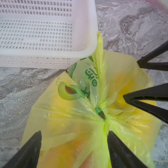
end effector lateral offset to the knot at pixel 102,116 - Right: 1.7 inches.
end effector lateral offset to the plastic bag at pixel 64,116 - Left: 0.5 inches.
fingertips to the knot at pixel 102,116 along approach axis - 1.7 inches.
